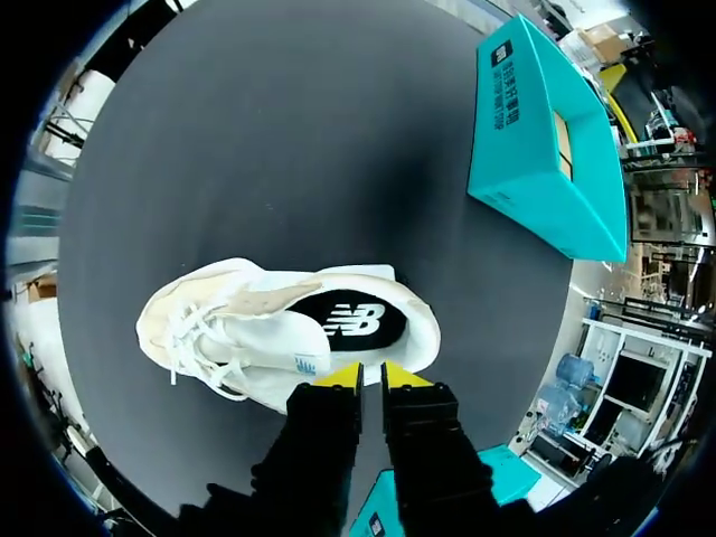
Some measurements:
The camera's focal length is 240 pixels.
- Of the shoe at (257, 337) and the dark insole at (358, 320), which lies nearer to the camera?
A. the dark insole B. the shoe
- B
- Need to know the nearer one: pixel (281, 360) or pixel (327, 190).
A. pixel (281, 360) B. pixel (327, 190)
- A
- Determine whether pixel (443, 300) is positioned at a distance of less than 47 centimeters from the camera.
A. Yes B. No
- A
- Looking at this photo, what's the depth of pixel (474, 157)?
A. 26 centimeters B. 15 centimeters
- A
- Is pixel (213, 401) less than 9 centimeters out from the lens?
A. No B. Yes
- A
